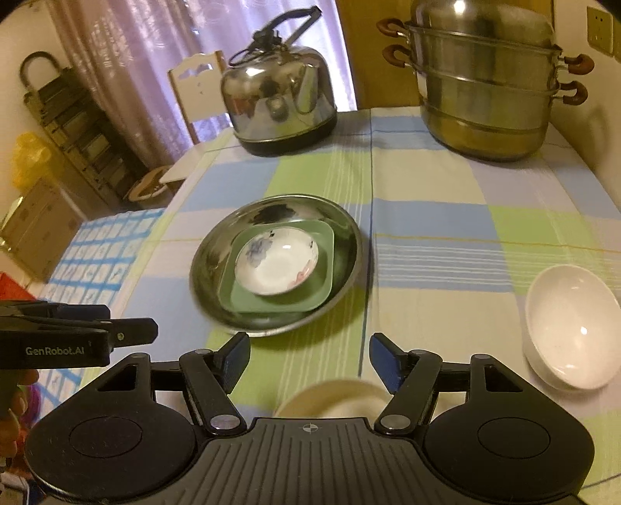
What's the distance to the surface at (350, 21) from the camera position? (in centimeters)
The surface at (350, 21) sits about 43.7 centimeters away.
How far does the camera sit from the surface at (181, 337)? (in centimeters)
The depth is 32.6 centimeters.
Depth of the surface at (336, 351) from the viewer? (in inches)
Somewhere near 11.0 inches.
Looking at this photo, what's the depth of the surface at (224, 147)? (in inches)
Approximately 24.6 inches.
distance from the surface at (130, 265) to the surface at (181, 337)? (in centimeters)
Just about 73.7 centimeters.
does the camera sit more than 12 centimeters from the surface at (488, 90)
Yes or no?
yes
